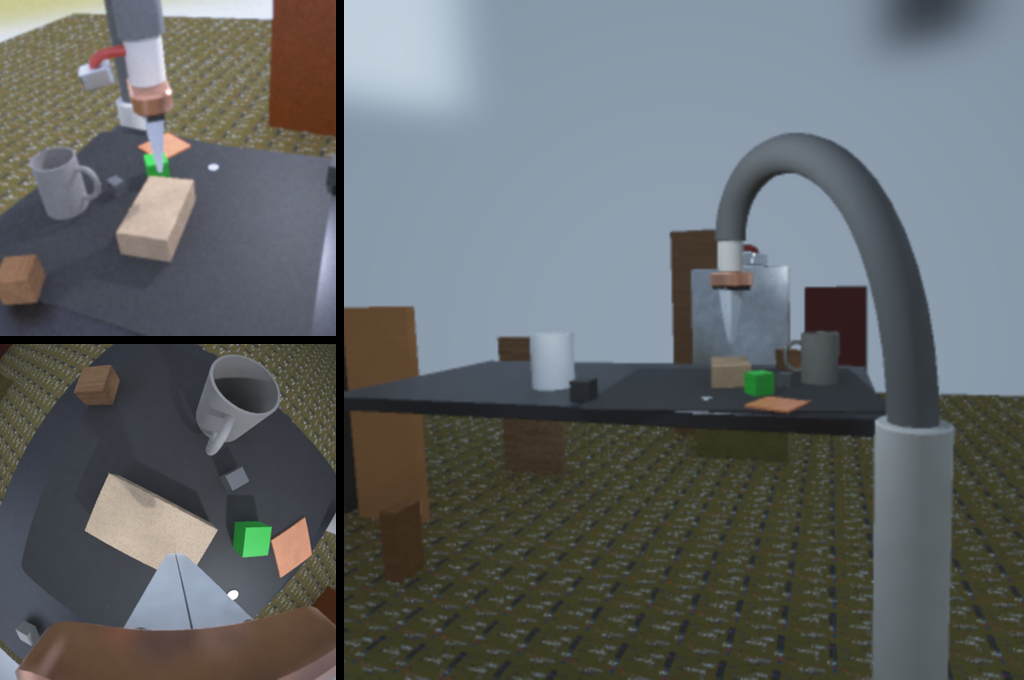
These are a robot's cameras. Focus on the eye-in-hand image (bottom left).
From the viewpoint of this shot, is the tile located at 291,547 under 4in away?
nope
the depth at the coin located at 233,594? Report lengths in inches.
10.0in
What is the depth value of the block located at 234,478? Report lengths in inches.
8.0in
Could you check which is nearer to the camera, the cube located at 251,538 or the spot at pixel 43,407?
the cube located at 251,538
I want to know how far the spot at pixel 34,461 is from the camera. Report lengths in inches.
9.2in
